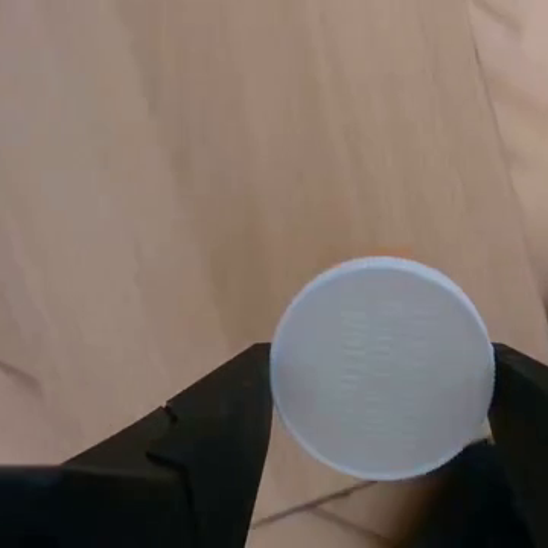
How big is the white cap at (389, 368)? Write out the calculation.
True span ≈ 4.2 cm
Edges: (271, 368), (492, 368)
Span in the image = 492 - 271 = 221 px
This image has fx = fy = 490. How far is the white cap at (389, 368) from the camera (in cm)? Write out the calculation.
Depth = focal length * true span / span in the image = 490 * 4.2 / 221 = 9.3 cm
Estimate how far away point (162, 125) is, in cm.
17.7
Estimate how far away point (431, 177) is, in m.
0.192
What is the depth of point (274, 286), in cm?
18.8
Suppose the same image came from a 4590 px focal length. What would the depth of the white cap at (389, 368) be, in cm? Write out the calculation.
Depth = focal length * true span / span in the image = 4590 * 4.2 / 221 = 87.2 cm
